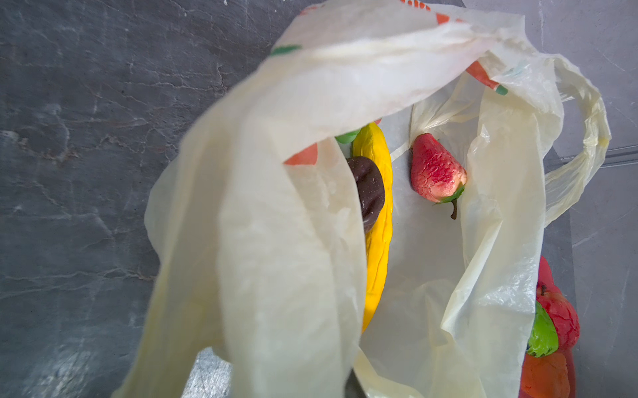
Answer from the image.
Measure the spot at pixel (100,22) to the dark brown ball seen at (371,192), straight line.
Approximately 192 mm.
Report the depth value at the spot at pixel (61,336).
Approximately 104 mm.
Please report the distance between the lens and the strawberry seen at (436,168).
Approximately 228 mm.
What depth does the camera see the banana seen at (381,232) at?
Approximately 179 mm.
Say the depth of the dark brown ball seen at (371,192).
Approximately 170 mm.
distance camera the spot at pixel (58,256)
Approximately 107 mm.
